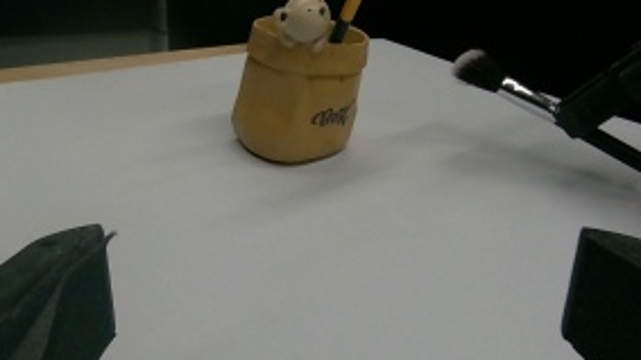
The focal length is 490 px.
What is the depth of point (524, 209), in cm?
31.1
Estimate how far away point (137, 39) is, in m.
1.73
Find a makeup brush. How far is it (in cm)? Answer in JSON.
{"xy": [479, 69], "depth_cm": 34.4}
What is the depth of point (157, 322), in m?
0.20
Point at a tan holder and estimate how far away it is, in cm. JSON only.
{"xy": [295, 107], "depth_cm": 29.9}
